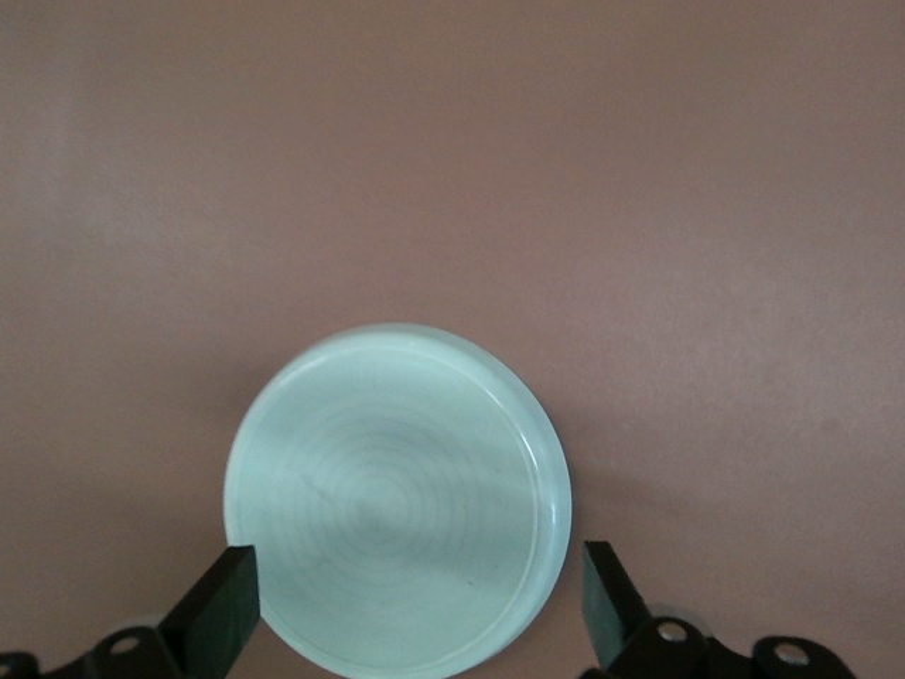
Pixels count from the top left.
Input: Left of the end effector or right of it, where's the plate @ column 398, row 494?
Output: left
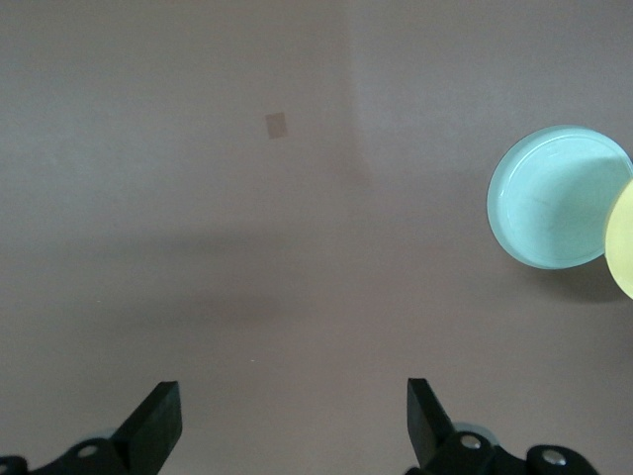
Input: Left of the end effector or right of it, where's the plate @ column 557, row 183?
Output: right
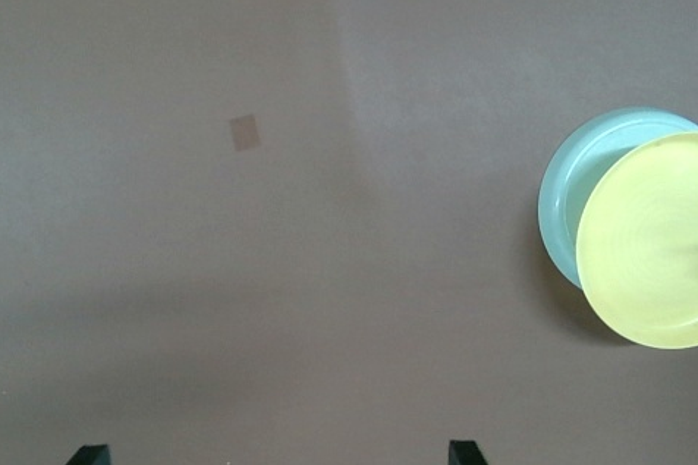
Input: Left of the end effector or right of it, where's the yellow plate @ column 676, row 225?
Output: right
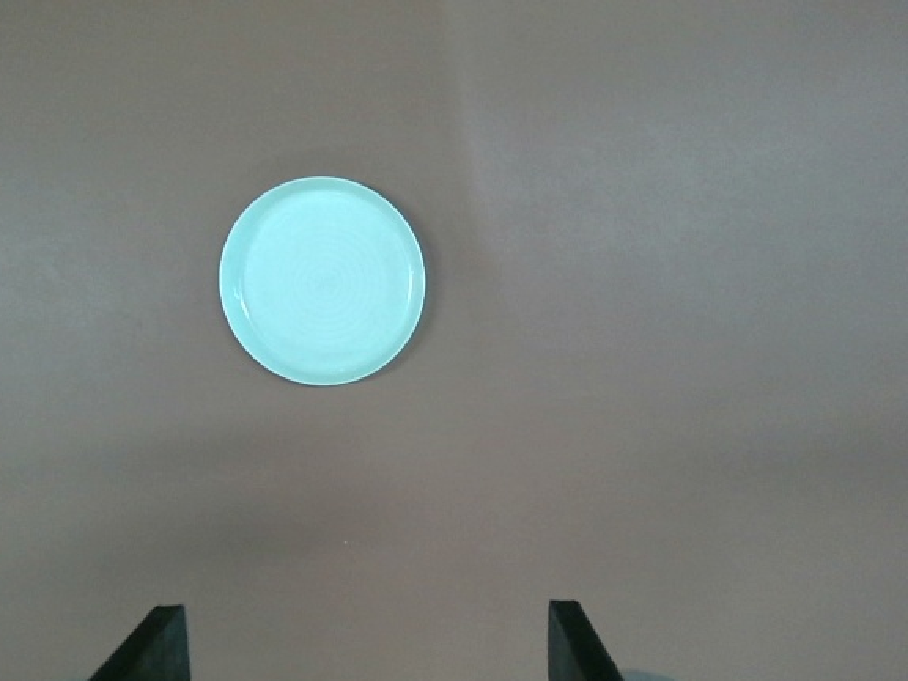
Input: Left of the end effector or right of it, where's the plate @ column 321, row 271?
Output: left
